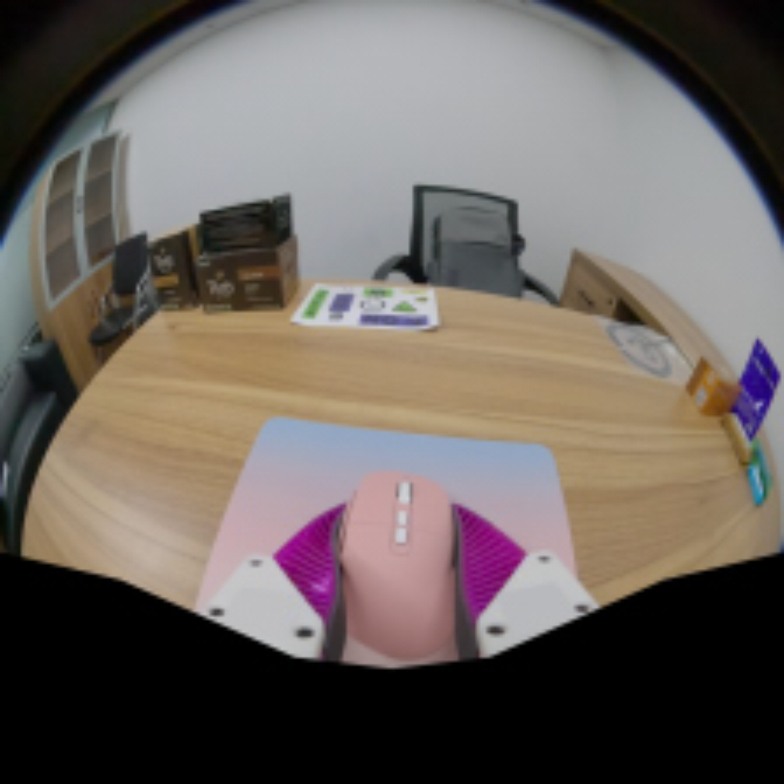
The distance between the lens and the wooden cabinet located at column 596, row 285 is 89.6 cm.
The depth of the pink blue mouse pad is 22.5 cm.
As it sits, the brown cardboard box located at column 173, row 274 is 14.0 cm tall.
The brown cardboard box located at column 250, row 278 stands 9.3 cm high.
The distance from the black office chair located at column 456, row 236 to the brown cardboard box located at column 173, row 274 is 88.4 cm.
